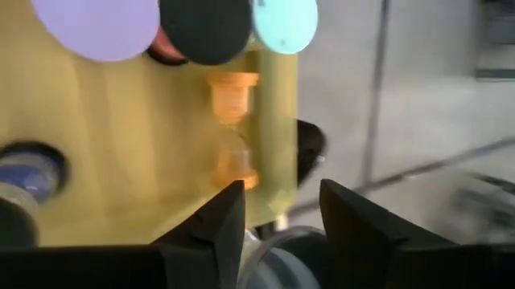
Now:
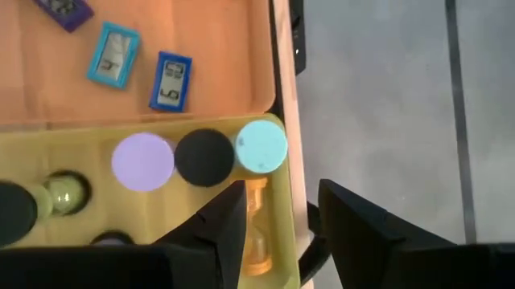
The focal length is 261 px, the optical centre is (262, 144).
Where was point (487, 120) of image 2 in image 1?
[398, 60]
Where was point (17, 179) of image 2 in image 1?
out of view
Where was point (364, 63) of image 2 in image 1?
out of view
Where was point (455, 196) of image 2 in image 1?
[363, 125]
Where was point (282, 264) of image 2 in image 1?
[268, 178]
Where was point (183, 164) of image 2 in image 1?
[178, 23]
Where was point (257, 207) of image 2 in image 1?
[244, 111]
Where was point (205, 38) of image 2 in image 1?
out of view
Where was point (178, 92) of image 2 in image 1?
out of view
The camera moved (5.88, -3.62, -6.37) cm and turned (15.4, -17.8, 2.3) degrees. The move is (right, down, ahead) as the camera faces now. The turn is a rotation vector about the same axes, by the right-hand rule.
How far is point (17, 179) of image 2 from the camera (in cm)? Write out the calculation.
Match in image 1: out of view, so can't triangulate
Depth: about 25.8 cm
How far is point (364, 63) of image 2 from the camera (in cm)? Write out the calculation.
Match in image 1: out of view, so can't triangulate
Depth: about 132.2 cm
